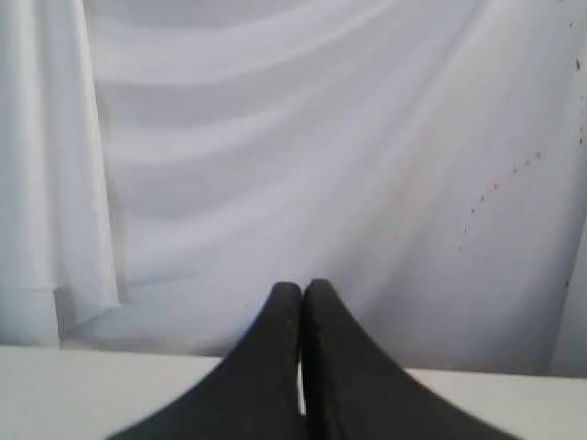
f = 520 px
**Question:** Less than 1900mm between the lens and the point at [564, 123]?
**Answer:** Yes.

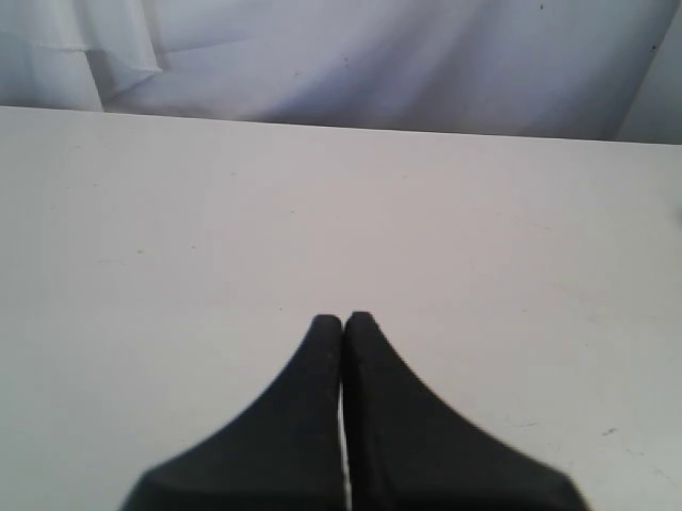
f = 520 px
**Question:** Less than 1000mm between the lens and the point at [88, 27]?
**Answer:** Yes.

